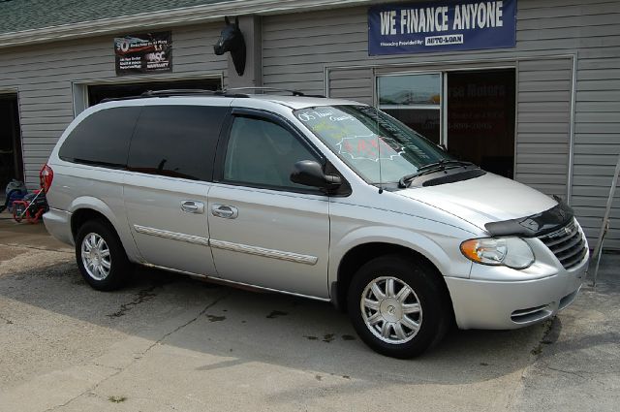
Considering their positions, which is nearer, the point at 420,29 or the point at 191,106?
the point at 191,106

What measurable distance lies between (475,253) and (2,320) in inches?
159

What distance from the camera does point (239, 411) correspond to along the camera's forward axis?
3.77 metres

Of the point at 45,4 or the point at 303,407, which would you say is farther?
the point at 45,4

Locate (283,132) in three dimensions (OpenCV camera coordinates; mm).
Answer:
(-211, -582, 5000)

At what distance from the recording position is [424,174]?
4.87 metres

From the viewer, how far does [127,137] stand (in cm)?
595

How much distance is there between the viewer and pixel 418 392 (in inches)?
157

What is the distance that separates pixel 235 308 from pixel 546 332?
2.61 meters

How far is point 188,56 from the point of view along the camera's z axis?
33.0 ft

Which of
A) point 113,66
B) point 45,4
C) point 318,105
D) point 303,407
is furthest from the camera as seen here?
point 45,4

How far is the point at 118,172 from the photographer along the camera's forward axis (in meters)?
5.89

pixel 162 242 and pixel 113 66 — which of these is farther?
pixel 113 66

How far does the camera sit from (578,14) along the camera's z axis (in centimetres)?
731

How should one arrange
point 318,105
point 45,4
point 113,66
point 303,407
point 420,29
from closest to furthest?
point 303,407 < point 318,105 < point 420,29 < point 113,66 < point 45,4

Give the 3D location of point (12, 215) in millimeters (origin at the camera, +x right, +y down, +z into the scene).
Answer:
(-5359, 174, 11375)

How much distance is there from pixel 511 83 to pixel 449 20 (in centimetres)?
230

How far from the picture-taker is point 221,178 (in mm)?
5199

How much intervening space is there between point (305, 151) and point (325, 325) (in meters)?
1.45

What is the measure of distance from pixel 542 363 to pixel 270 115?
2.73 m

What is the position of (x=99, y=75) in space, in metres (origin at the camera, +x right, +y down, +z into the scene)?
(-3.70, -2.29, 11.09)

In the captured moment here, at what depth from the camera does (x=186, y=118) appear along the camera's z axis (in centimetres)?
559

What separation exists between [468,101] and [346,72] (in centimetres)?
238
